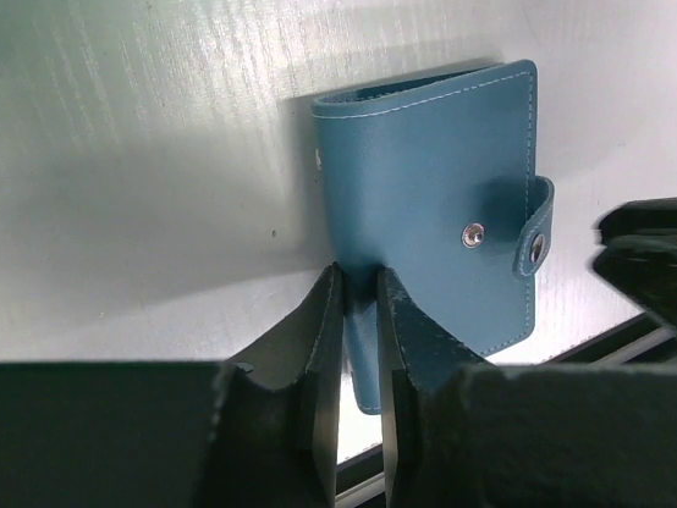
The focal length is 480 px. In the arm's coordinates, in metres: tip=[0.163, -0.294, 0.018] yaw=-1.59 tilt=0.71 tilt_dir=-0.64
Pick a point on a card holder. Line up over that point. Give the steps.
Card holder: pixel (438, 199)
Spot straight below the gripper: (356, 283)
Offset right in the picture ≈ 0.025 m
Offset up in the picture ≈ 0.024 m
Picture right, in the arm's axes = (cos(yaw), sin(yaw)) = (cos(-1.59), sin(-1.59)) = (-0.019, -1.000)
Picture up, in the arm's axes = (-sin(yaw), cos(yaw)) = (1.000, -0.019)
Move = offset right × picture right + offset up × picture up = 0.025 × (-0.019, -1.000) + 0.024 × (1.000, -0.019) = (0.024, -0.025) m
Goal = tip + move = (0.163, -0.294) + (0.024, -0.025) = (0.187, -0.319) m
Distance to move = √(0.024² + (-0.025)²) = 0.035 m
Lined up already (within 0.02 m)? 0.035 ≥ 0.02, so no
